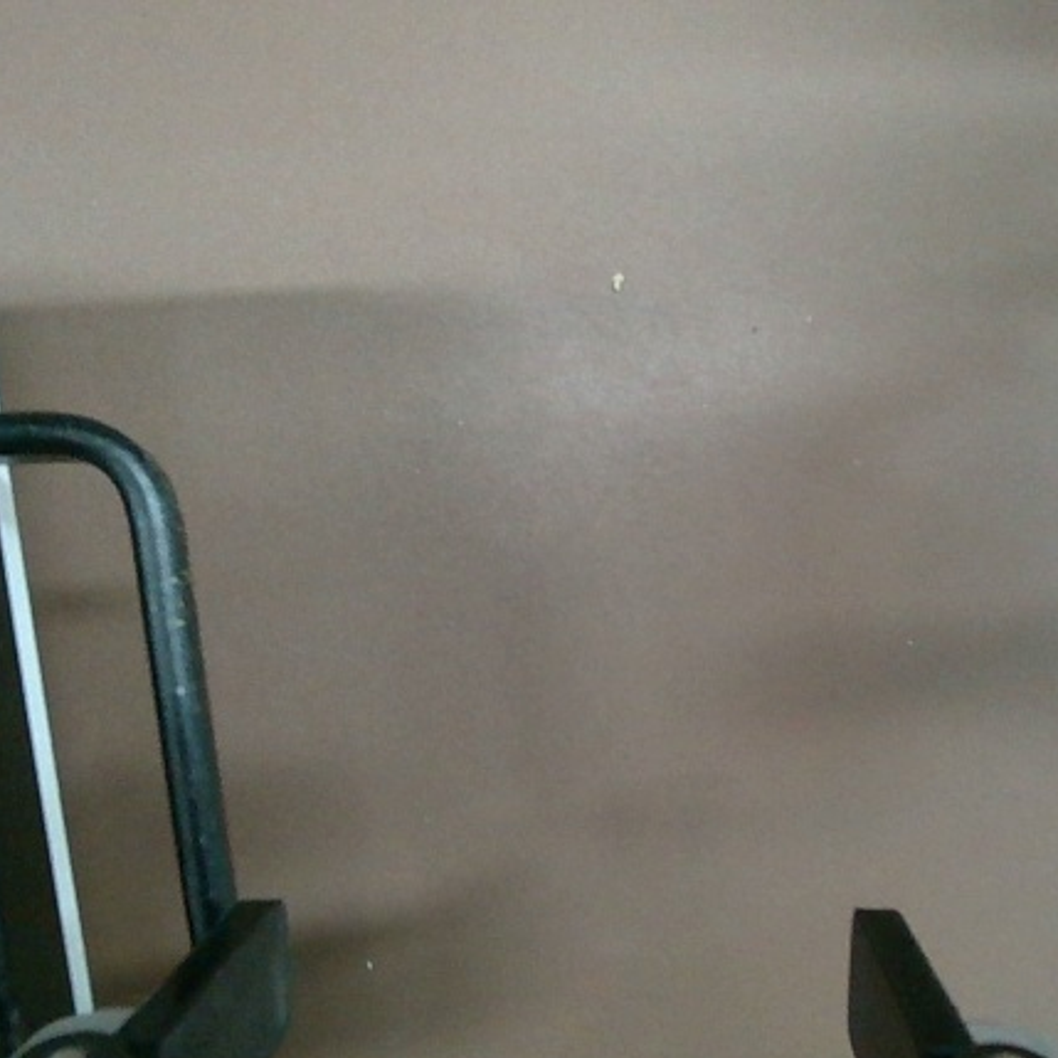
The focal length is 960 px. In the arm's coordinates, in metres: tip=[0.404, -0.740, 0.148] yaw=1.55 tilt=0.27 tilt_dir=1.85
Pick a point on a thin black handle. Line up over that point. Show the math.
Thin black handle: pixel (168, 667)
Spot straight below the gripper: (483, 790)
Offset right in the image: about -0.061 m
Offset up in the image: about 0.055 m
Image right, in the arm's axes = (cos(yaw), sin(yaw)) = (cos(1.55), sin(1.55)) = (0.021, 1.000)
Image up, in the arm's axes = (-sin(yaw), cos(yaw)) = (-1.000, 0.021)
Move = offset right * image right + offset up * image up = -0.061 * (0.021, 1.000) + 0.055 * (-1.000, 0.021) = (-0.056, -0.060) m
Target = tip + move = (0.404, -0.740) + (-0.056, -0.060) = (0.348, -0.800) m
Distance to move = sqrt((-0.056)^2 + (-0.060)^2) = 0.082 m
Lined up already (within 0.02 m)? 0.082 >= 0.02, so no
